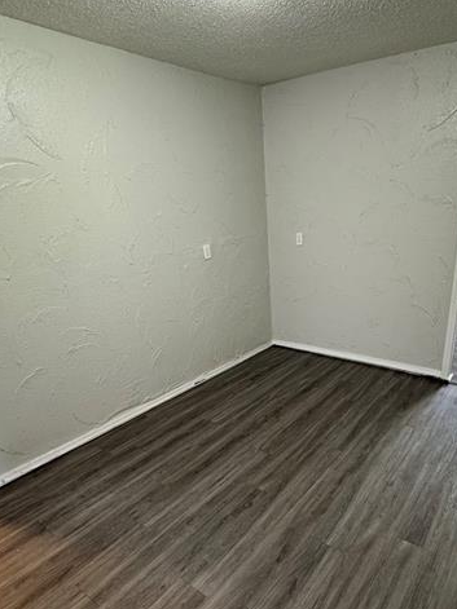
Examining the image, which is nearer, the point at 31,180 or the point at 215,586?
the point at 215,586

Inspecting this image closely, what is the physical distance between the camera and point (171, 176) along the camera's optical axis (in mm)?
3175

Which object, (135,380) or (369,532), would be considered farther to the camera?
(135,380)

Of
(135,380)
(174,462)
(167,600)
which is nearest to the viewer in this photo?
(167,600)

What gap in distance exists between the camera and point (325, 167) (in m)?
3.52

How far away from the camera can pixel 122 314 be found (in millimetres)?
2949

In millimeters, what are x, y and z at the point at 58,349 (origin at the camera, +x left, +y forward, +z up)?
(1038, 2639, -321)

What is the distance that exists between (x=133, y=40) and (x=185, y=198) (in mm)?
955

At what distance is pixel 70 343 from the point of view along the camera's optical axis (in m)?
2.69

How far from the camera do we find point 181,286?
3.32m

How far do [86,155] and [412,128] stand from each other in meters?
2.25

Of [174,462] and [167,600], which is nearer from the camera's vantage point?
[167,600]

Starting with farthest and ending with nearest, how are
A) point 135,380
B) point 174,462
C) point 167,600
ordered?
point 135,380, point 174,462, point 167,600

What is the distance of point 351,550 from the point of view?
1.62m

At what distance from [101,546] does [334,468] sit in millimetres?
1313

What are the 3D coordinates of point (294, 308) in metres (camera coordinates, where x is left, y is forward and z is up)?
(-0.70, 4.04, -0.07)

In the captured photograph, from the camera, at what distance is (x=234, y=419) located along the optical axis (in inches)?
113

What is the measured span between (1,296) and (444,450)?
109 inches

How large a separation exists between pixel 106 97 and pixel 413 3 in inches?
70.9

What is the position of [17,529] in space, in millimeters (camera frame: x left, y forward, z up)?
(1081, 2053, -1187)

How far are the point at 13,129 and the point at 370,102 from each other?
2.39 metres

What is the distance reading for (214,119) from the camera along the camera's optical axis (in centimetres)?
345

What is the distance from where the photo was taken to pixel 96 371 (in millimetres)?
2833
